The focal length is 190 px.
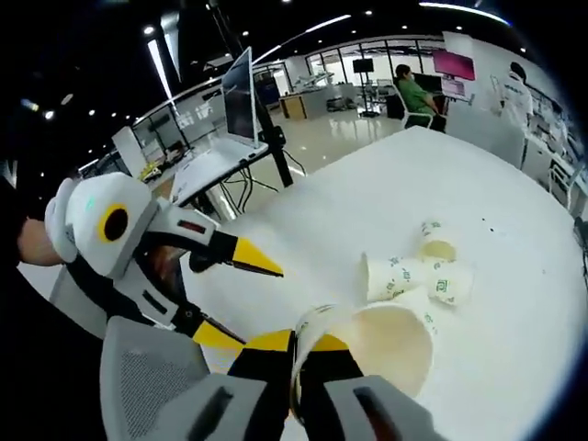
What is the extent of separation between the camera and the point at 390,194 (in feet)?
1.382

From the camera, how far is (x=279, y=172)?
1.974 feet

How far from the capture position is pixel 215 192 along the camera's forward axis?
2.016 metres

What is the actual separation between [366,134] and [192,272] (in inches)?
117.61

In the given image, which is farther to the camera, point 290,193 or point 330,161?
point 330,161

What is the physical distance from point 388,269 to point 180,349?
348 mm

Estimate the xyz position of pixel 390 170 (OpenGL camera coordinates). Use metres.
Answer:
(0.282, 0.187, -0.494)

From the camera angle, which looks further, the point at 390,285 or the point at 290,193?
the point at 290,193

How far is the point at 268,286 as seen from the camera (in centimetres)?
33.0

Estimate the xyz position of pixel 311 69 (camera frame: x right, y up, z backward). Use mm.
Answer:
(492, 4718, -4008)

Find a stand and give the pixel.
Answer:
[282, 165]

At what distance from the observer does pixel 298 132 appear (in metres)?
3.272

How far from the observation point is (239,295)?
330 mm

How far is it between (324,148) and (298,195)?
2254mm

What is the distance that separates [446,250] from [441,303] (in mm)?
84

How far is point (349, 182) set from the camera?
1.616 ft

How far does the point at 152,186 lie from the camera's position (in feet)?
4.217

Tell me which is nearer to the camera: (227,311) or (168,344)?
(168,344)
